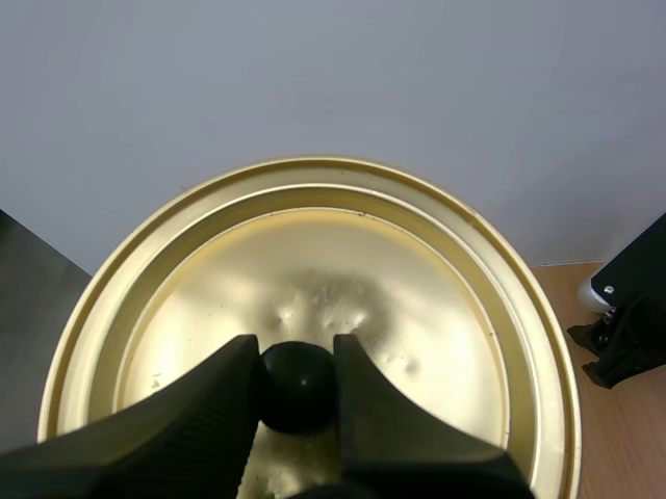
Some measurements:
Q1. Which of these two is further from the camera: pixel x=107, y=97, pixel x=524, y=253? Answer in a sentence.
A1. Pixel x=524, y=253 is the more distant one.

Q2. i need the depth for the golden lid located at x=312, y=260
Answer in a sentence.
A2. It's 15.5 cm away.

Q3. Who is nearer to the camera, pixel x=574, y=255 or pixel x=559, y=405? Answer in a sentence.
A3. It looks like pixel x=559, y=405 is nearer.

